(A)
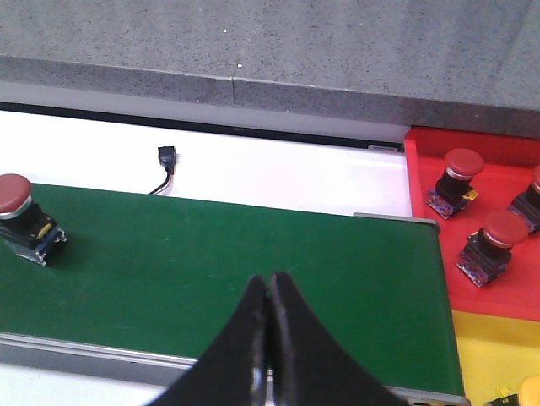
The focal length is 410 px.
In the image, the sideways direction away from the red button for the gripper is right.
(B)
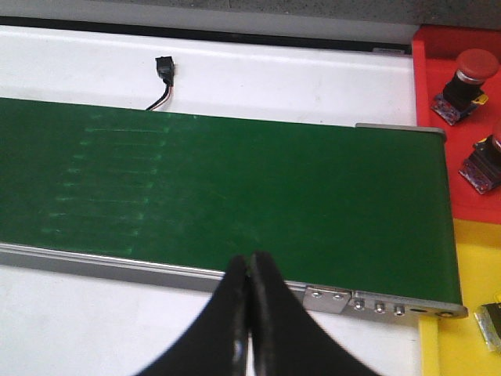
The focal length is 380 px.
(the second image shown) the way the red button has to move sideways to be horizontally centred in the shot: left.
